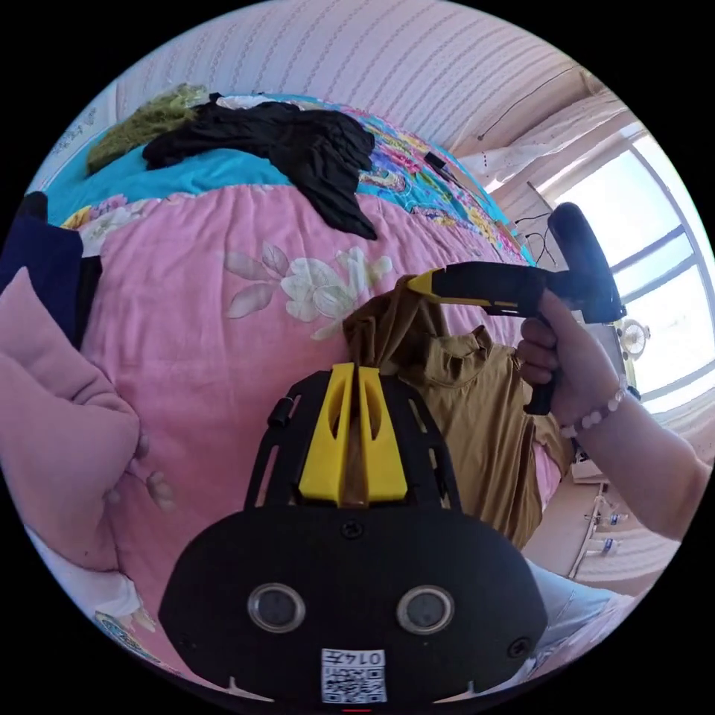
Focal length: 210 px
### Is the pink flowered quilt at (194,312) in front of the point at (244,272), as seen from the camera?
yes

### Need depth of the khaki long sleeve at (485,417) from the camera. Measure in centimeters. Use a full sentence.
Relative to the camera, the khaki long sleeve at (485,417) sits at a depth of 32.0 cm.

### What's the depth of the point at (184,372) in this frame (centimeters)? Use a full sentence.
The point at (184,372) has a depth from the camera of 15.4 cm.

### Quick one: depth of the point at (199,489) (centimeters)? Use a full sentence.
The point at (199,489) has a depth from the camera of 13.4 cm.

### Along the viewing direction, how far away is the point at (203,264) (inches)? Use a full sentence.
In this image, the depth of the point at (203,264) is roughly 7.2 in.

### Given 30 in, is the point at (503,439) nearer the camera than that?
yes

